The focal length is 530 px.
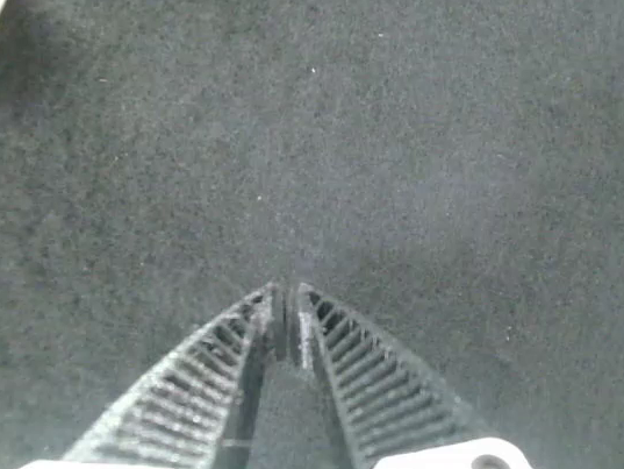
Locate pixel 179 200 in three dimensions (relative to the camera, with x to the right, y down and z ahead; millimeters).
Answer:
(-39, -10, 155)

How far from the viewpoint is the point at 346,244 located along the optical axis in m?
0.16

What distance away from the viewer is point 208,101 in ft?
0.51

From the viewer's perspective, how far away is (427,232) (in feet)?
0.55

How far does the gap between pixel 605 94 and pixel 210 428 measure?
167 mm

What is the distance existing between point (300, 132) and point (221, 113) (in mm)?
24

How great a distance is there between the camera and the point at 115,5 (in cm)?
15.3

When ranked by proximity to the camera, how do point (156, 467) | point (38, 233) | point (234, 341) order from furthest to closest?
point (38, 233), point (234, 341), point (156, 467)

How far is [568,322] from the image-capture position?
175mm

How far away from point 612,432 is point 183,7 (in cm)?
19.4

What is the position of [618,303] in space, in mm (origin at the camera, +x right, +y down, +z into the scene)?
(104, 23, 178)

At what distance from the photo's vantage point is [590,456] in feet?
0.57

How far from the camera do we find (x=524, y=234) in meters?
0.17

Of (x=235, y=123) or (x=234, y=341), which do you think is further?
(x=235, y=123)

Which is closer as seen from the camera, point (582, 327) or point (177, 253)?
point (177, 253)

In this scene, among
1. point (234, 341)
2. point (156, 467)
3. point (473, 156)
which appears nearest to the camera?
point (156, 467)

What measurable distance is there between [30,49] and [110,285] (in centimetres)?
6.9

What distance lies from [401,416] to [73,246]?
10.5 centimetres

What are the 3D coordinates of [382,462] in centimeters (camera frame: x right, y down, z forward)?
(1.1, 3.4, 7.9)

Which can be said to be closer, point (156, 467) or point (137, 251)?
point (156, 467)

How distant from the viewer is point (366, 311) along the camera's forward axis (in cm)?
16.3

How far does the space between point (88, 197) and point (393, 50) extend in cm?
10.1

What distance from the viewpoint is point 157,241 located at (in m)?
0.15
